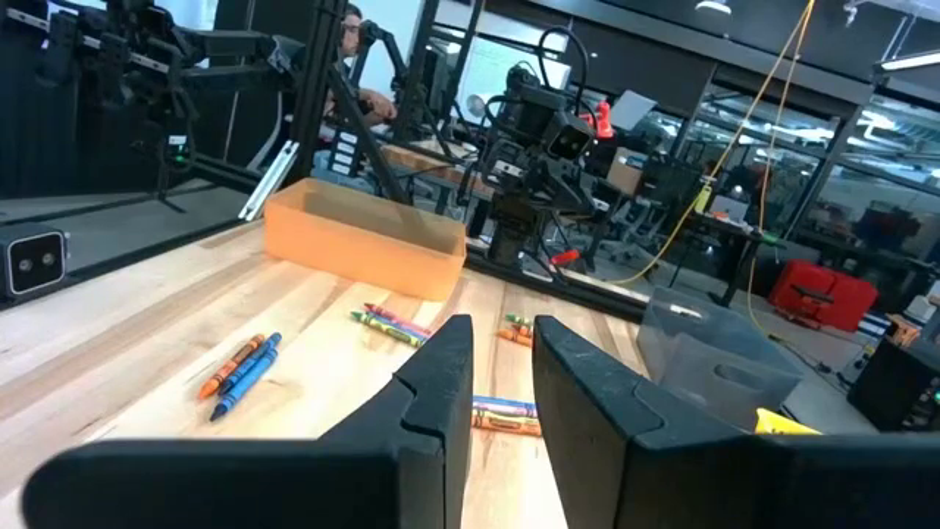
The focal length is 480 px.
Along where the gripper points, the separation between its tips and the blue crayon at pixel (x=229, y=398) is 17.8 centimetres.
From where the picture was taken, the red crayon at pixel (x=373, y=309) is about 52.6 centimetres away.
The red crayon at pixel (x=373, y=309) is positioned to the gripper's left.
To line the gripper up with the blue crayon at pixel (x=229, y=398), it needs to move 17.8 centimetres to the left.
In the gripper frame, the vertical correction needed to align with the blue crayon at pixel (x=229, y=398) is 14.7 centimetres down.
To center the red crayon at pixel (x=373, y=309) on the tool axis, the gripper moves 11.9 centimetres to the left and 17.5 centimetres down.
